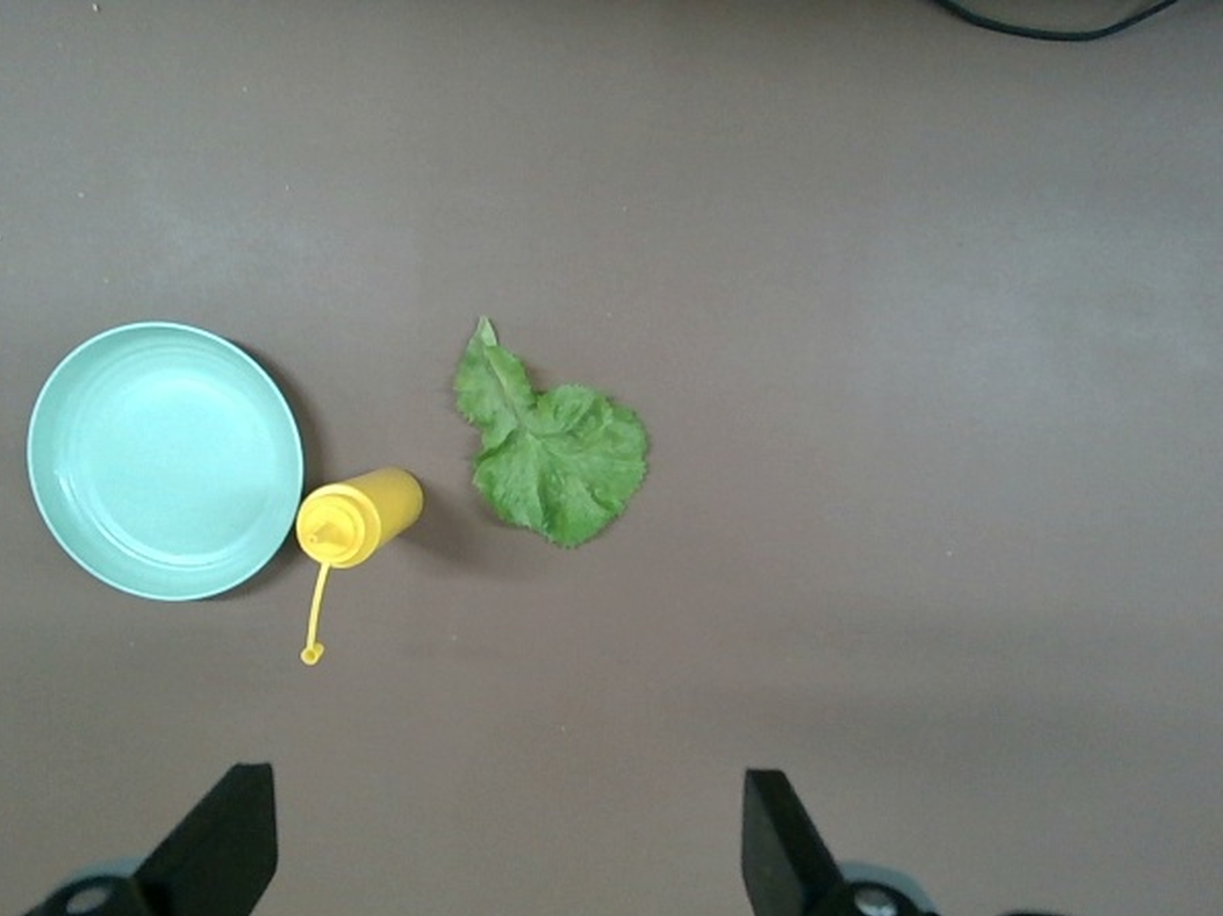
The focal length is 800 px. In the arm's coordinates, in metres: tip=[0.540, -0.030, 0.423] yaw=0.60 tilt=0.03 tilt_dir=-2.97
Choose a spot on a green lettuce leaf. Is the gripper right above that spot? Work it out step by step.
Green lettuce leaf: pixel (561, 462)
Going straight down, the gripper lands at: (566, 521)
Error right in the image ≈ -0.004 m
Error up in the image ≈ 0.042 m
Image right, in the arm's axes = (cos(yaw), sin(yaw)) = (cos(0.60), sin(0.60)) = (0.825, 0.565)
Image up, in the arm's axes = (-sin(yaw), cos(yaw)) = (-0.565, 0.825)
Move = error right * image right + error up * image up = -0.004 * (0.825, 0.565) + 0.042 * (-0.565, 0.825) = (-0.027, 0.032) m
New position = tip + move = (0.540, -0.030) + (-0.027, 0.032) = (0.513, 0.002) m
Length of the move = sqrt((-0.027)^2 + 0.032^2) = 0.042 m
Lined up (within 0.02 m)? 0.042 >= 0.02, so no
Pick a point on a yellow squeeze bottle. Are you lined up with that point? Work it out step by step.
Yellow squeeze bottle: pixel (346, 519)
Going straight down, the gripper lands at: (566, 521)
Error right in the image ≈ -0.117 m
Error up in the image ≈ 0.021 m
Image right, in the arm's axes = (cos(yaw), sin(yaw)) = (cos(0.60), sin(0.60)) = (0.825, 0.565)
Image up, in the arm's axes = (-sin(yaw), cos(yaw)) = (-0.565, 0.825)
Move = error right * image right + error up * image up = -0.117 * (0.825, 0.565) + 0.021 * (-0.565, 0.825) = (-0.108, -0.049) m
New position = tip + move = (0.540, -0.030) + (-0.108, -0.049) = (0.432, -0.079) m
Length of the move = sqrt((-0.108)^2 + (-0.049)^2) = 0.119 m
Lined up (within 0.02 m)? 0.119 >= 0.02, so no
